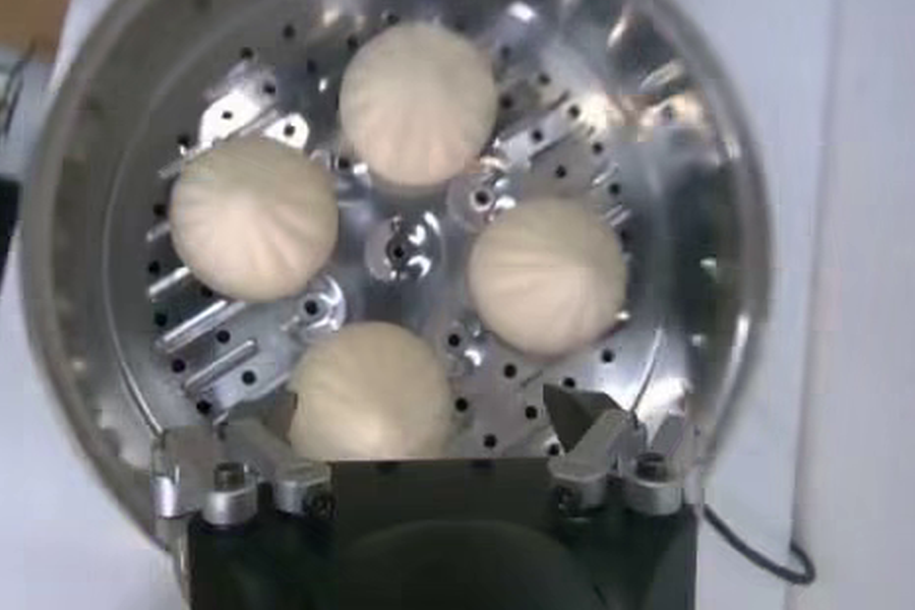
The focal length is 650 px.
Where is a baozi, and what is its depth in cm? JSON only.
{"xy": [420, 101], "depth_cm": 28.7}
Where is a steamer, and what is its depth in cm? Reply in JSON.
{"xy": [67, 243], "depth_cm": 26.6}
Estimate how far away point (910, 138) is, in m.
0.529
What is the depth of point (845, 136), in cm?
52.3
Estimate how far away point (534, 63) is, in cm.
34.2
